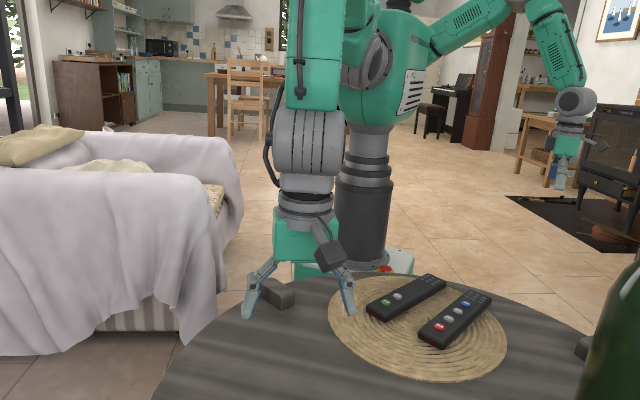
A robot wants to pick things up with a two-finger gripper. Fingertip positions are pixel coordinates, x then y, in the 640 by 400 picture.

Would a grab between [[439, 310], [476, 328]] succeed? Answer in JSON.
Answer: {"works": true}

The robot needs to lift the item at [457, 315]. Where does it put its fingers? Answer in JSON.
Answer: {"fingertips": [[438, 308], [482, 328]]}

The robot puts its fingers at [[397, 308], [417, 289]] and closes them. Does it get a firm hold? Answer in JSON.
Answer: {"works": false, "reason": "too_narrow"}

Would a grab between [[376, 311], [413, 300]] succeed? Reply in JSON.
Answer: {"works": false, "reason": "too_narrow"}

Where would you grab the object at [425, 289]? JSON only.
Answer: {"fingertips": [[388, 290], [428, 308]]}

